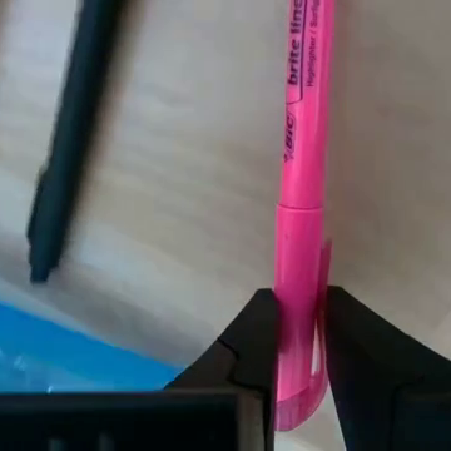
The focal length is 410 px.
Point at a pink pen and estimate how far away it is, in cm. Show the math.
Position in the image: (302, 252)
Edge pixels: (277, 214), (322, 215)
Span in pixels = sqrt((322 - 277)^2 + (215 - 214)^2) = 45 px
Physical span: about 1.0 cm
Depth = focal length * physical span / span in pixels = 410 * 1.0 / 45 = 9.1 cm
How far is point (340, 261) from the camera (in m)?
0.117
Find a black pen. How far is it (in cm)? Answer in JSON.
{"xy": [94, 41], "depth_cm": 10.5}
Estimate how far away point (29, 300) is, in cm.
15.7
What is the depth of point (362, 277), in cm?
11.7
